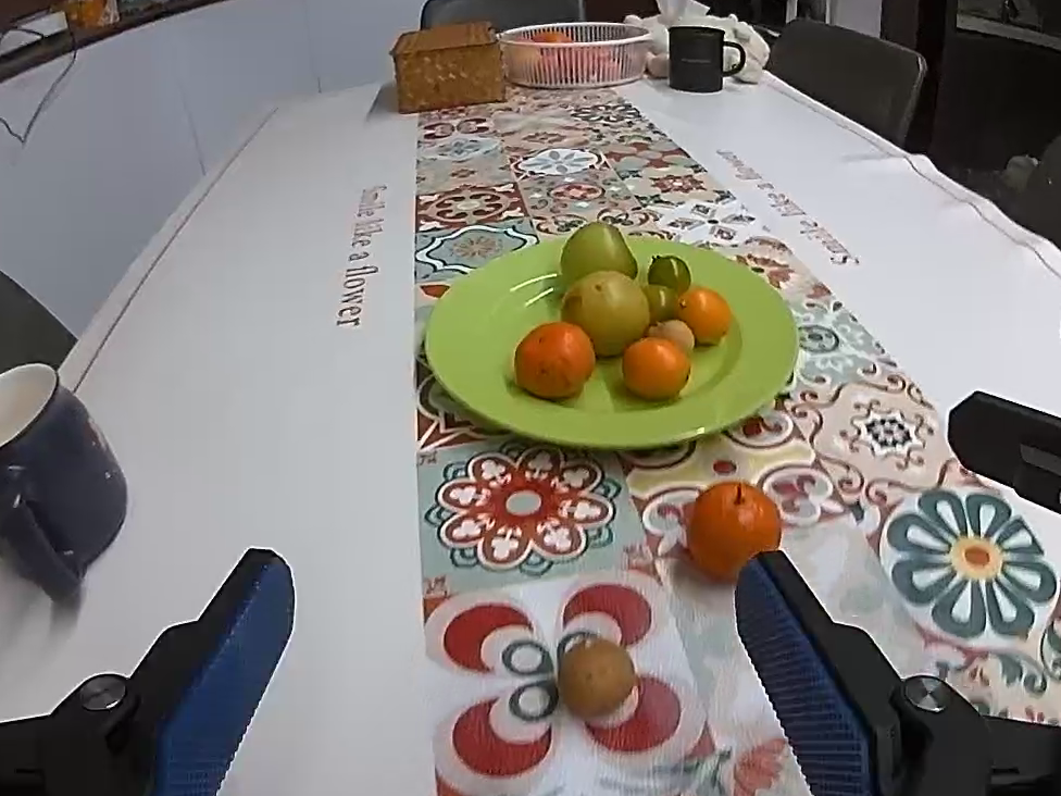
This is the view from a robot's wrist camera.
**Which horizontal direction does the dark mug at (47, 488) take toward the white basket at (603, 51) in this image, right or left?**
right

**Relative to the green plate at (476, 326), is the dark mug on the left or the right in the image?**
left

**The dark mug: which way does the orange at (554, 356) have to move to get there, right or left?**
left

